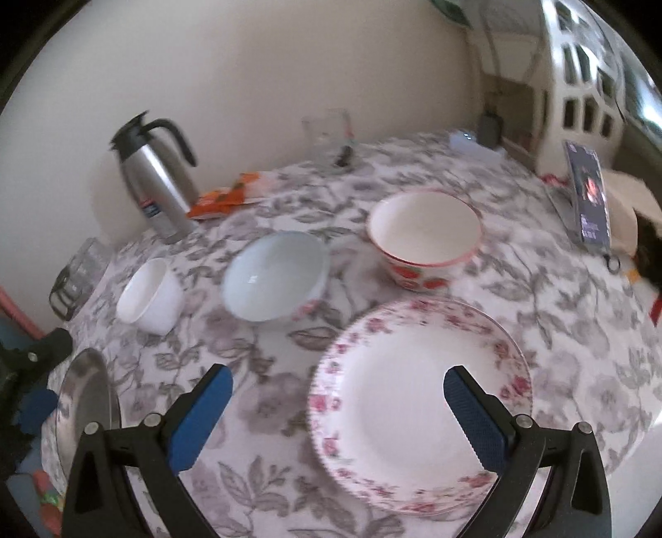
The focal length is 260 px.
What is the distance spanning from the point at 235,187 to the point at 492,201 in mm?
443

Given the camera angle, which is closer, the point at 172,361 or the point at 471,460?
the point at 471,460

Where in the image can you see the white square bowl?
(149, 296)

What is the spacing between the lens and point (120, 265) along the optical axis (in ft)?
1.596

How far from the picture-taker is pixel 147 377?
266 mm

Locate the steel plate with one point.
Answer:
(85, 397)

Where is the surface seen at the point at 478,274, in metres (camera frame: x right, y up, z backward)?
(0.157, 0.019, -0.249)

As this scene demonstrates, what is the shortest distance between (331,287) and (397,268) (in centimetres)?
8.8

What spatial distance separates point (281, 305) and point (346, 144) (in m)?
0.320

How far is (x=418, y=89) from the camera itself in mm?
438

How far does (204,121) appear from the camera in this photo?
420mm

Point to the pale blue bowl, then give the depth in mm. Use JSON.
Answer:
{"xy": [275, 282], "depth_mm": 279}

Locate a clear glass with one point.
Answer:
(327, 133)

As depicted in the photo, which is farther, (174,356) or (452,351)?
(174,356)

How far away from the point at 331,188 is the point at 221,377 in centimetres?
37.9

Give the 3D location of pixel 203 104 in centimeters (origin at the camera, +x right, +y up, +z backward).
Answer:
(-29.1, 41.1, -38.7)

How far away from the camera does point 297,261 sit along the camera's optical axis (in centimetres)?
27.8

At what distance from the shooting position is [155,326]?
0.282 meters

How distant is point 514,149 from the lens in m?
0.397

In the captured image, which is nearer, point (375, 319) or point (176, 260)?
point (375, 319)

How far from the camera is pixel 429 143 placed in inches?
17.92

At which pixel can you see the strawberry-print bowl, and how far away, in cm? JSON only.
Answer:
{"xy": [426, 236], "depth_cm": 28.7}

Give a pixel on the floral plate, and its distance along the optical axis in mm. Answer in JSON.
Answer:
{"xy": [418, 406], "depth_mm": 188}
